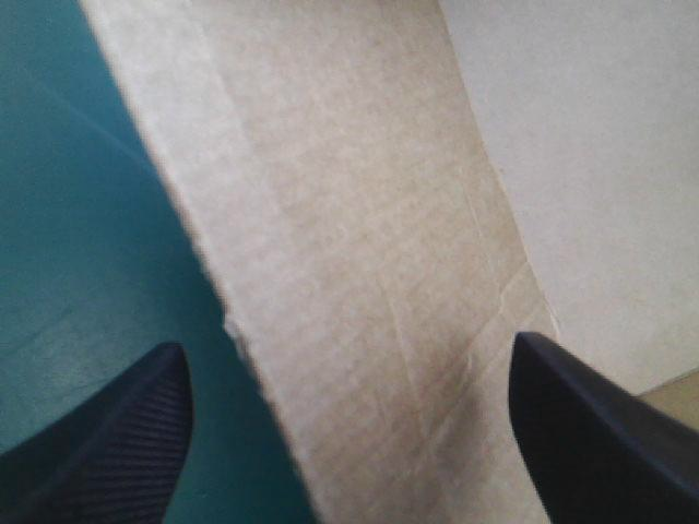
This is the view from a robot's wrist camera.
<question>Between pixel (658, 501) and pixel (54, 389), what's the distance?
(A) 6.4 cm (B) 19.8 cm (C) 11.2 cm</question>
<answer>(B)</answer>
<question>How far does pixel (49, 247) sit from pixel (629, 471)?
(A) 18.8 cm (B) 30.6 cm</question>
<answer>(A)</answer>
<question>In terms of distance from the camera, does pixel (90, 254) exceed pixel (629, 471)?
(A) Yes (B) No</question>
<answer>(A)</answer>
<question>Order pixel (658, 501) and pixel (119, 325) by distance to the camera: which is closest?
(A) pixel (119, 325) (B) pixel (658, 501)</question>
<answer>(B)</answer>
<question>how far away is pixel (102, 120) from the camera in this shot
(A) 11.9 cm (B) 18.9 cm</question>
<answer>(B)</answer>
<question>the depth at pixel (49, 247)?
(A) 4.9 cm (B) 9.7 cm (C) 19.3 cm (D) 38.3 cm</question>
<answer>(C)</answer>
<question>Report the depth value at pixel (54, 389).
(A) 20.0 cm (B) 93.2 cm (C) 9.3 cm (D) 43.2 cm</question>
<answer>(A)</answer>
